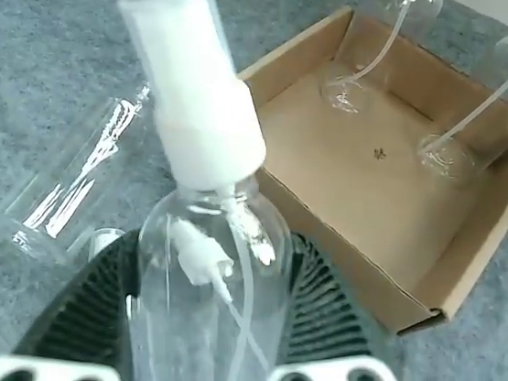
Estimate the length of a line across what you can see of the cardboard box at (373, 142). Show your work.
Actual span ≈ 15.7 cm
Edge pixels: (281, 46), (487, 262)
Span in the image = √((487 - 281)² + (262 - 46)²) = 298 px
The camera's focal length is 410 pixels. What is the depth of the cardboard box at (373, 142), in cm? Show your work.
Depth = focal length · actual span / span in the image = 410 · 15.7 / 298 = 21.6 cm
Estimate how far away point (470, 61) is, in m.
0.339
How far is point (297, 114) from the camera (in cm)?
27.9
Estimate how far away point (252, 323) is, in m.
0.115
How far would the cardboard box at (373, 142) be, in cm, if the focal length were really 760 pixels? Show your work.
Depth = focal length · actual span / span in the image = 760 · 15.7 / 298 = 40.0 cm
